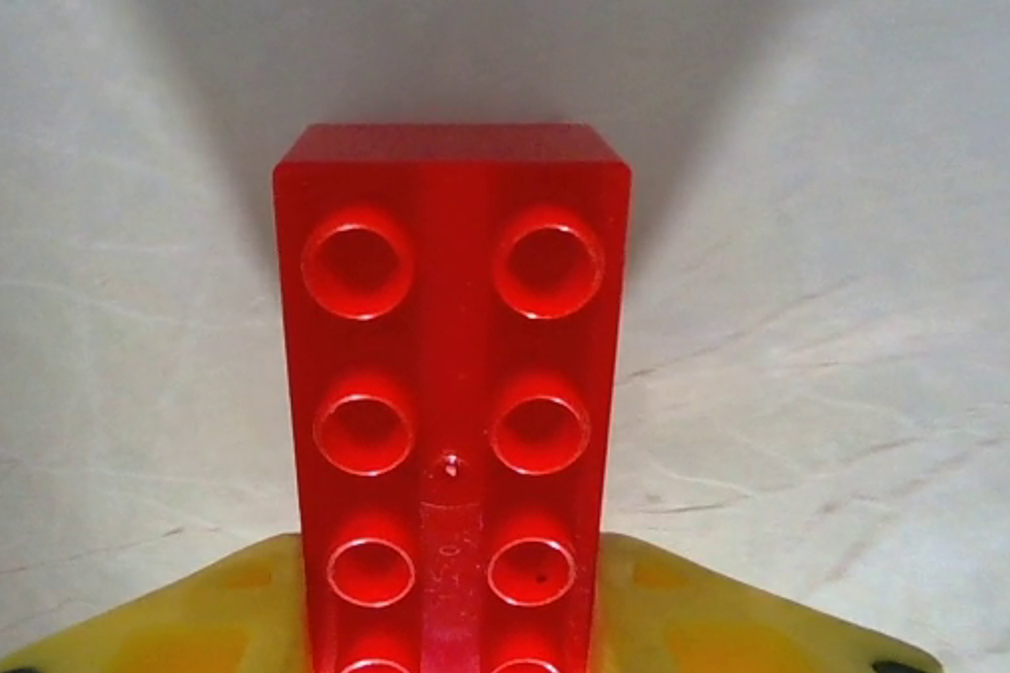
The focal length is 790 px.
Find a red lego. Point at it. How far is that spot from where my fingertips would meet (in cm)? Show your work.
Where the fingertips would meet: at (451, 585), depth ~ 9.3 cm
Red lego: at (453, 255), depth ~ 6.8 cm
Ahead = object depth - fingertip depth = 6.8 - 9.3 = -2.5 cm
Right of the fingertips ~ 0.0 cm
Down from the fingertips ~ -3.8 cm
Straight-line distance = sqrt(ahead**2 + right**2 + down**2) = sqrt((-2.5)**2 + 0.0**2 + (-3.8)**2) = 4.5 cm
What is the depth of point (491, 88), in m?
0.087
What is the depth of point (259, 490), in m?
0.106
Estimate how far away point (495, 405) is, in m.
0.072
